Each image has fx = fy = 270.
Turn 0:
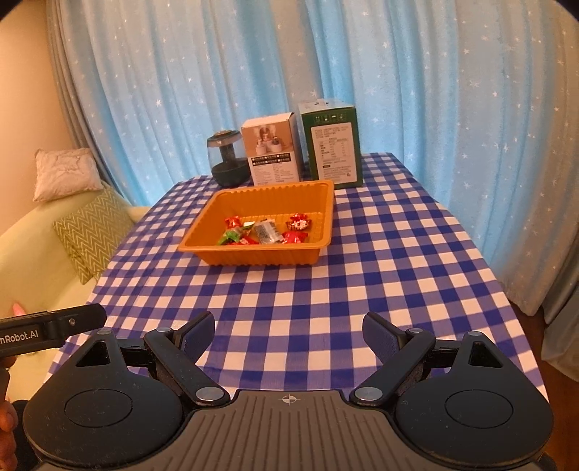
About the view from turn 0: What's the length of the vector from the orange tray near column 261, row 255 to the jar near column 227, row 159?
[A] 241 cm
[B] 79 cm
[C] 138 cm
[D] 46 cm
D
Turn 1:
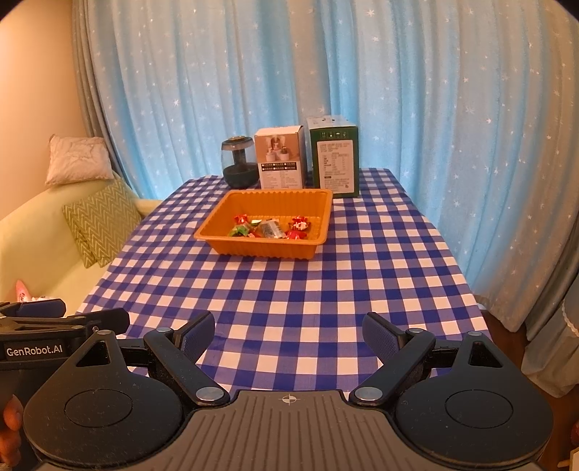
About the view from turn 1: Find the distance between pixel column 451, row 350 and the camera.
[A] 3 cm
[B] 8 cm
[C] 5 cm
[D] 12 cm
B
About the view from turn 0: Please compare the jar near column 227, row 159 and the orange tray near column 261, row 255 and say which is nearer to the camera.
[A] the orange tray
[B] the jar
A
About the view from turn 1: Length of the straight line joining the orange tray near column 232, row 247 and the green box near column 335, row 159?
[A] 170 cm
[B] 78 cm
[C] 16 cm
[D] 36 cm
D
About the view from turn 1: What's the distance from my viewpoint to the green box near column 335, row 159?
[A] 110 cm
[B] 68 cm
B
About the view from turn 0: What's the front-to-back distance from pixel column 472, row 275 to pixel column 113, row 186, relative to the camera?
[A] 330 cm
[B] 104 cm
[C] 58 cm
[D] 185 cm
B
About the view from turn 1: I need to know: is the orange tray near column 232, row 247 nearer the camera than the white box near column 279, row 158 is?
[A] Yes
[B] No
A
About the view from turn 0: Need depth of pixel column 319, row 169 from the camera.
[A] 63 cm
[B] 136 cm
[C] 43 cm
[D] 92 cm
A
